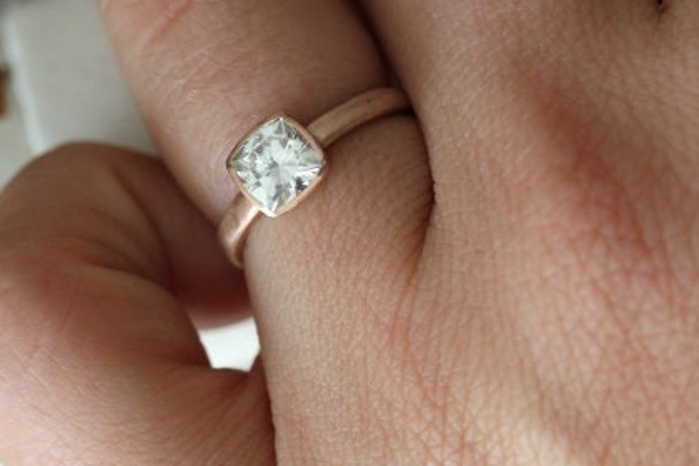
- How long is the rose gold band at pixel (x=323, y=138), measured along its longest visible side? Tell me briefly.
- 19 mm or so.
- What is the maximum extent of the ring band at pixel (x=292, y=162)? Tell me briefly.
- Around 18 mm long.
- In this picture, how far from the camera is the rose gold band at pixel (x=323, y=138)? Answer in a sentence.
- The depth is 192 mm.
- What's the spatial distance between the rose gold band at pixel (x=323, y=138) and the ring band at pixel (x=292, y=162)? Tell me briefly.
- Roughly 4 mm in a straight line.
